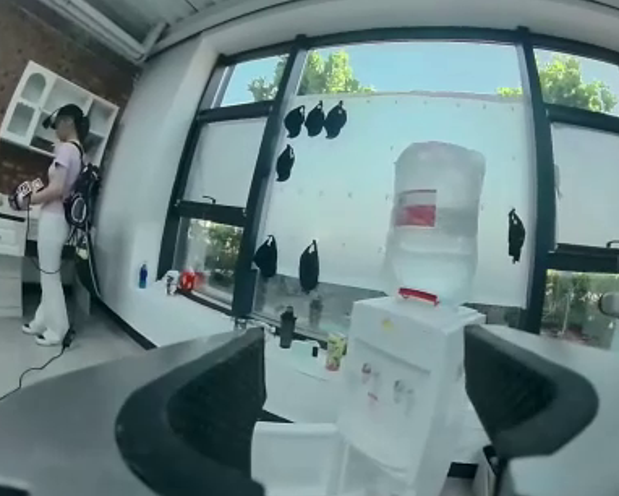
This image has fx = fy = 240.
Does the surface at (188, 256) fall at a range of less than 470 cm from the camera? yes
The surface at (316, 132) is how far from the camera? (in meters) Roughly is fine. 1.53 m
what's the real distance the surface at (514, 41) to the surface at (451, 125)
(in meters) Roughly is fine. 0.86 m
